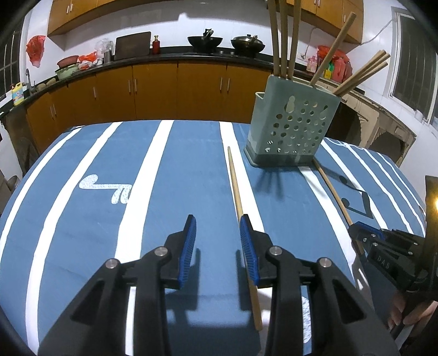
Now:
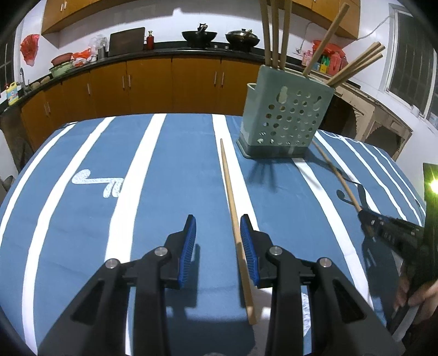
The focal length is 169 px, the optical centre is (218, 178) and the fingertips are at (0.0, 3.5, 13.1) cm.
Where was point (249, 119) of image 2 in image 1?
[257, 128]
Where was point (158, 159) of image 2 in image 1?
[166, 166]
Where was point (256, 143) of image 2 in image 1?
[264, 151]
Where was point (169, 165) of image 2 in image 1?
[177, 172]
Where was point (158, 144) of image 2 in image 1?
[166, 151]
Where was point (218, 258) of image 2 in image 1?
[222, 264]
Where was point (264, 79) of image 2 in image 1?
[272, 88]
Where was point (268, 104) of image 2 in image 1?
[276, 113]
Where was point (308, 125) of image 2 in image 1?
[314, 134]
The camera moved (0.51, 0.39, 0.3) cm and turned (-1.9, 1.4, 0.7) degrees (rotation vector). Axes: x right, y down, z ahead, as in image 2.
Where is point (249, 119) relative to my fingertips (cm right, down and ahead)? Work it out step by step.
Same point in image 1: (257, 128)
Lens distortion: small
Without the rotation = (257, 128) rotated by (1.9, -1.4, -0.7) degrees = (252, 122)
Disparity in x = 252 - 249 = 3 px, too small to triangulate
Depth ≈ 24.0 cm
Right of the camera ≈ 4.6 cm
Down from the camera ≈ -8.9 cm
From the fingertips = (right, down, depth) - fingertips = (4.6, -8.9, 24.0) - (0.0, 3.5, 13.1) = (4.6, -12.4, 10.9) cm
Would the fingertips close on that exact spot? no
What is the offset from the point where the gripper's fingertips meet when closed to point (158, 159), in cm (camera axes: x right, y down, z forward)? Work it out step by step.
Same point in image 1: (166, 166)
Lens distortion: small
Without the rotation = (166, 166) rotated by (1.9, -1.4, -0.7) degrees = (161, 161)
Disparity in x = 161 - 158 = 3 px, too small to triangulate
Depth ≈ 24.1 cm
Right of the camera ≈ -9.1 cm
Down from the camera ≈ -2.9 cm
From the fingertips = (right, down, depth) - fingertips = (-9.1, -2.9, 24.1) - (0.0, 3.5, 13.1) = (-9.1, -6.4, 11.0) cm
Would the fingertips close on that exact spot? no
